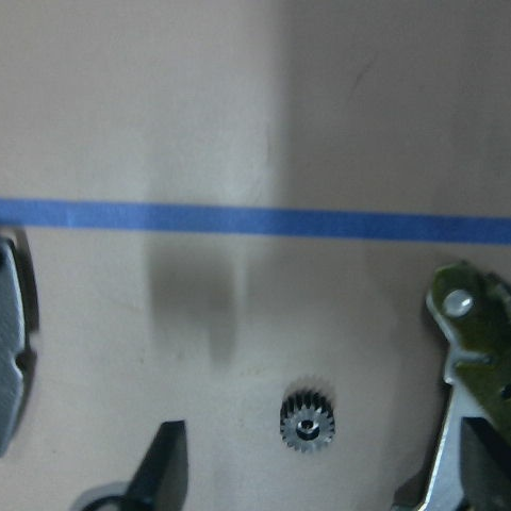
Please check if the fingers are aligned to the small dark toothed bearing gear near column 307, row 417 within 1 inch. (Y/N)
Y
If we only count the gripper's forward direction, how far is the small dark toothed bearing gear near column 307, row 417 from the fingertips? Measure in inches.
around 1.8 inches
